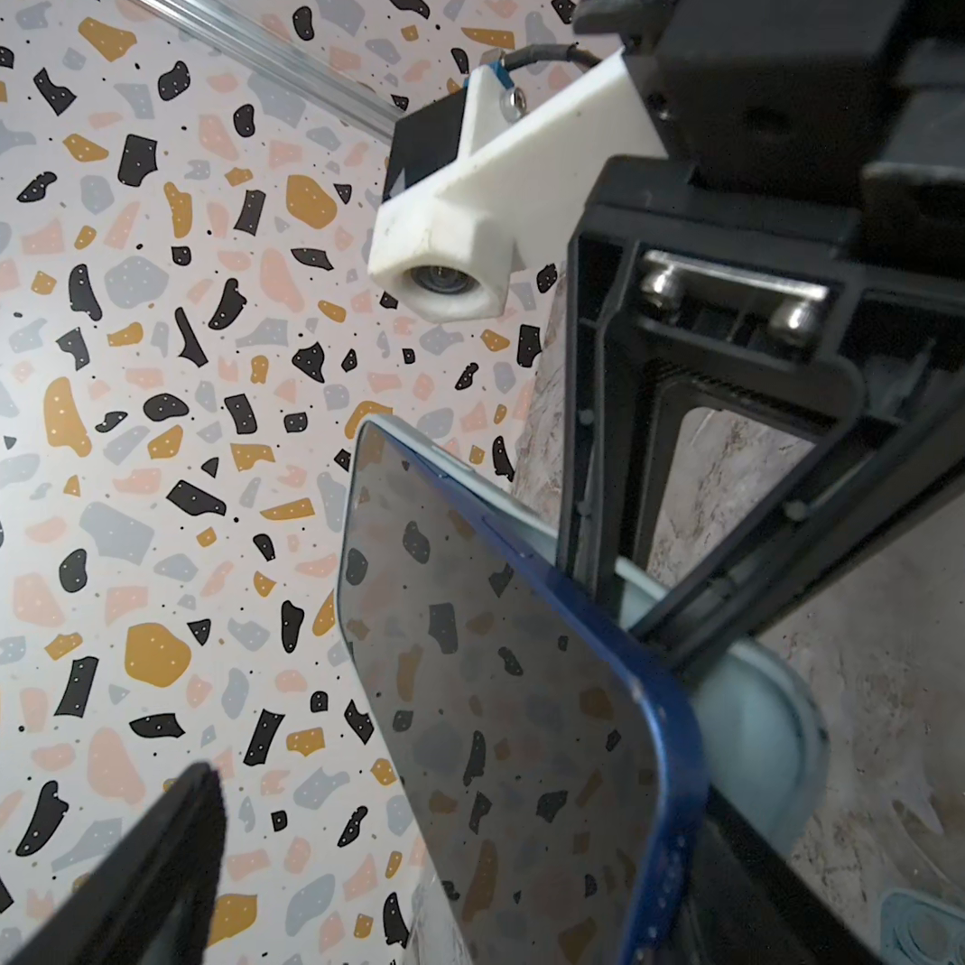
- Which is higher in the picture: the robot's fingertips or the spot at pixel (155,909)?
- The robot's fingertips
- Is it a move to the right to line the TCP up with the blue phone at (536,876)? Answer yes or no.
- Yes
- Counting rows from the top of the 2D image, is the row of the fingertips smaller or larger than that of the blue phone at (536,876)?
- Smaller
